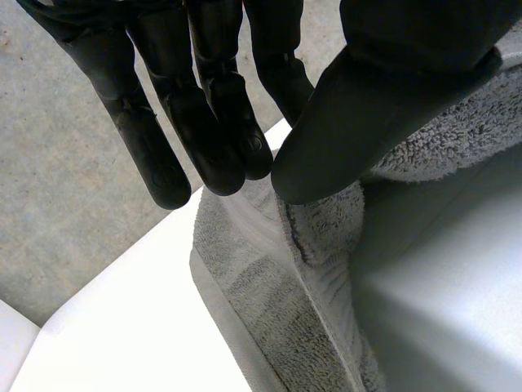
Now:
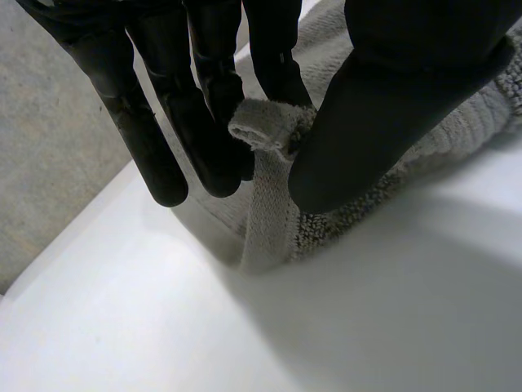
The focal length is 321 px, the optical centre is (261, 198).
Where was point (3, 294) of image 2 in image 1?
[41, 327]
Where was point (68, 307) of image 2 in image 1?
[104, 361]
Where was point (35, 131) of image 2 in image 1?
[91, 185]
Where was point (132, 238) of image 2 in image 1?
[165, 305]
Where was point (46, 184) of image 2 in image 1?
[93, 230]
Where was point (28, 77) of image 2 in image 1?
[94, 140]
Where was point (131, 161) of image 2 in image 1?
[168, 215]
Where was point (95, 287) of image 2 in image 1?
[129, 347]
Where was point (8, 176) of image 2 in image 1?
[63, 221]
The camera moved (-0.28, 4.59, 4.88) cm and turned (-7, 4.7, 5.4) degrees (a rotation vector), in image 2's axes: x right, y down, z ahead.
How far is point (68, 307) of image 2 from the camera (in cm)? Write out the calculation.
Match in image 1: (104, 361)
Lens distortion: small
With the camera's turn undone = (104, 361) rotated by (7, -4.7, -5.4) degrees = (94, 335)
Shift in y = 335 - 307 = 28 px
Pixels from centre = 335 - 198 = 137 px
Depth = (focal length * move down - pixels from centre * move ahead) / shift = (321 * 4.59 - 137 * 4.88) / 28 = (1473.39 - 668.56) / 28 = 804.83 / 28 = 28.7 cm
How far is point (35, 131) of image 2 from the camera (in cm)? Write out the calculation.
Match in image 1: (91, 185)
Lens distortion: small
With the camera's turn undone = (91, 185) rotated by (7, -4.7, -5.4) degrees = (51, 162)
Shift in y = 162 - 131 = 31 px
Pixels from centre = 162 - 198 = -36 px
Depth = (focal length * move down - pixels from centre * move ahead) / shift = (321 * 4.59 - (-36) * 4.88) / 31 = (1473.39 - (-175.68)) / 31 = 1649.07 / 31 = 53.2 cm
